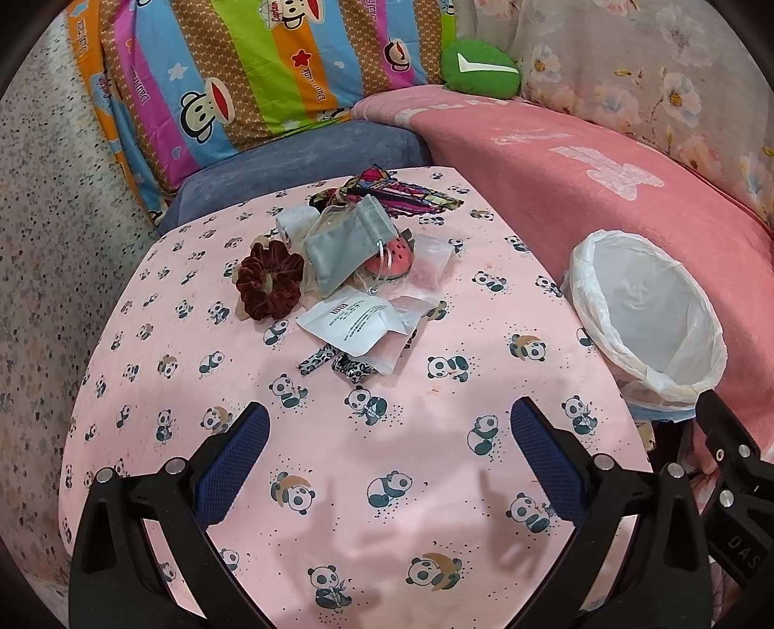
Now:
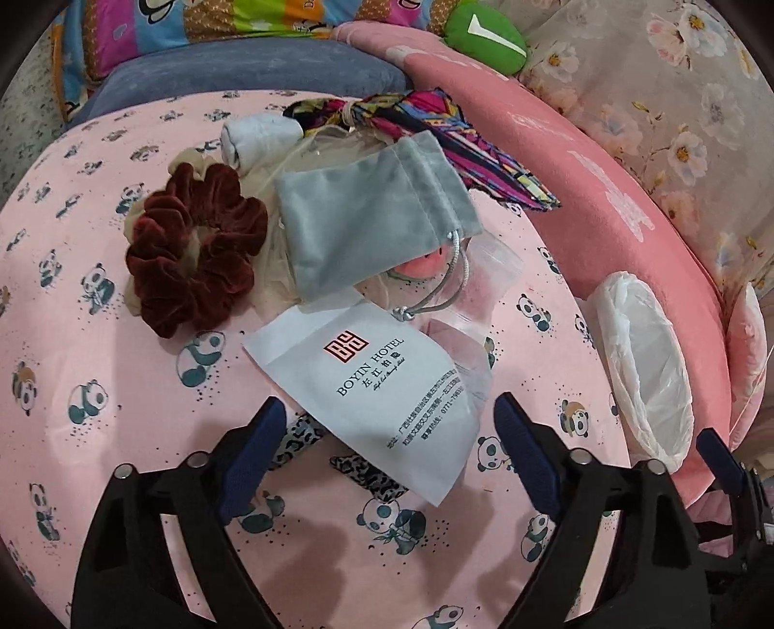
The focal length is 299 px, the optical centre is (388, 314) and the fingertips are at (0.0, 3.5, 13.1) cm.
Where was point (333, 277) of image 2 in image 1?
[333, 281]
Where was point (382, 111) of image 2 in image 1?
[350, 190]
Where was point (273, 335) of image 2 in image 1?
[309, 314]
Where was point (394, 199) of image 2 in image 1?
[354, 235]
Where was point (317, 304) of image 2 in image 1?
[332, 297]
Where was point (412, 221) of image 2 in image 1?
[362, 243]
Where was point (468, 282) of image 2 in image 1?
[417, 269]
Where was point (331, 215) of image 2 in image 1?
[332, 253]
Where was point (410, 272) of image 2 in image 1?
[372, 270]
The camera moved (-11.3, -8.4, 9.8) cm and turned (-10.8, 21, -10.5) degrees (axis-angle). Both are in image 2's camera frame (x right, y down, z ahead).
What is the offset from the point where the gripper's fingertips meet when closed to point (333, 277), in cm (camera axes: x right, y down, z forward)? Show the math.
Same point in image 1: (333, 281)
Lens distortion: small
Without the rotation = (333, 281) rotated by (10.8, -21, 10.5) degrees = (214, 189)
Parallax in x = 214 - 333 = -119 px
Pixels from centre = 214 - 388 = -174 px
Depth = (focal length * move right - pixels from centre * move ahead) / parallax = (299 * (-11.3) - (-174) * 9.8) / (-119) = (-3378.7 - (-1705.2)) / (-119) = -1673.5 / (-119) = 14.1 cm
Right of the camera = (x - centre x) * depth / focal length = (333 - 388) * 14.1 / 299 = -2.6 cm
Down from the camera = (y - centre y) * depth / focal length = (277 - 314) * 14.1 / 299 = -1.7 cm
From the fingertips = (right, down, depth) - fingertips = (-2.6, -1.7, 14.1) - (0.0, 3.5, 13.1) = (-2.6, -5.2, 1.0) cm
Is that point where the fingertips would close? no
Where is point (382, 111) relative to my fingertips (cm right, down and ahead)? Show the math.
Same point in image 1: (350, 190)
Lens distortion: large, but it has little effect on this depth
Without the rotation = (350, 190) rotated by (10.8, -21, 10.5) degrees = (252, 79)
Parallax in x = 252 - 382 = -130 px
Pixels from centre = 252 - 388 = -136 px
Depth = (focal length * move right - pixels from centre * move ahead) / parallax = (299 * (-11.3) - (-136) * 9.8) / (-130) = (-3378.7 - (-1332.8)) / (-130) = -2045.9 / (-130) = 15.7 cm
Right of the camera: about -0.4 cm
Down from the camera: about -12.8 cm
From the fingertips = (right, down, depth) - fingertips = (-0.4, -12.8, 15.7) - (0.0, 3.5, 13.1) = (-0.4, -16.3, 2.6) cm
Is that point where the fingertips would close? no
